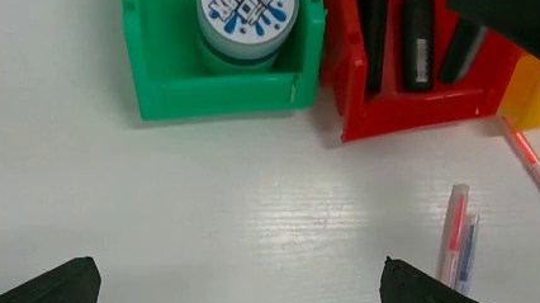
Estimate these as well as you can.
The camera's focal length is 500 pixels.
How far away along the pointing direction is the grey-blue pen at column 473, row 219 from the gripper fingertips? 16.1 centimeters
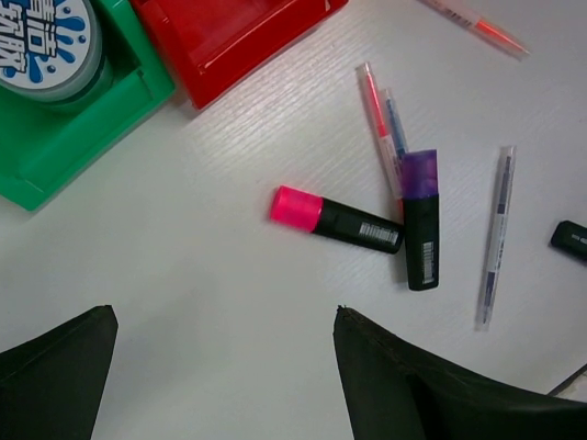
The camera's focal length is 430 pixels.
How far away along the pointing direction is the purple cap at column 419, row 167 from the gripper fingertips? 16.7 centimeters
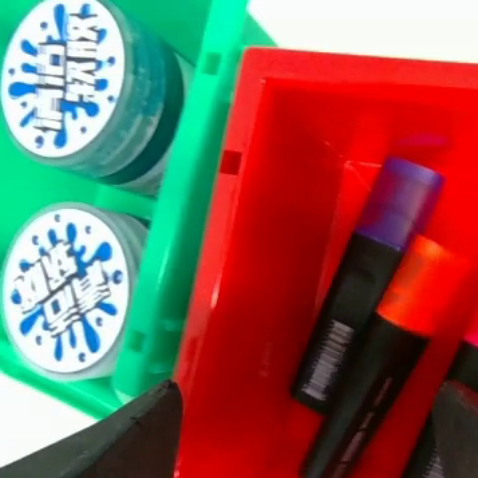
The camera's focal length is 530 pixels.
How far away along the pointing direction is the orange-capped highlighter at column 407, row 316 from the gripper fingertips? 4.4 centimeters
